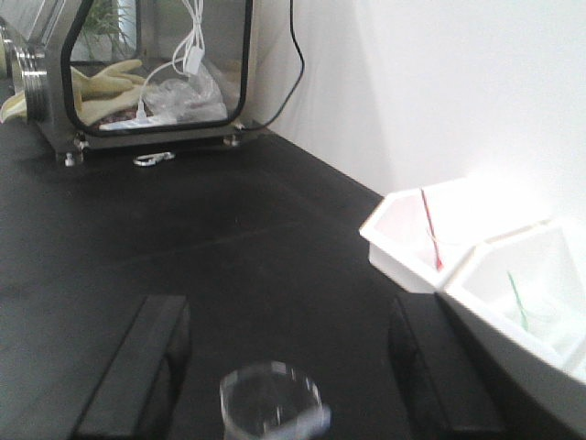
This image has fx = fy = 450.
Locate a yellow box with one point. not found
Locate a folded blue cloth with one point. not in this picture
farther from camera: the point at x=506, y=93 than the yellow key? not in view
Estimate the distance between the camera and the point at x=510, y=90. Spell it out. seven hundred five millimetres
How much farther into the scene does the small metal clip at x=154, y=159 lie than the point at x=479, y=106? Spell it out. two hundred thirty-nine millimetres
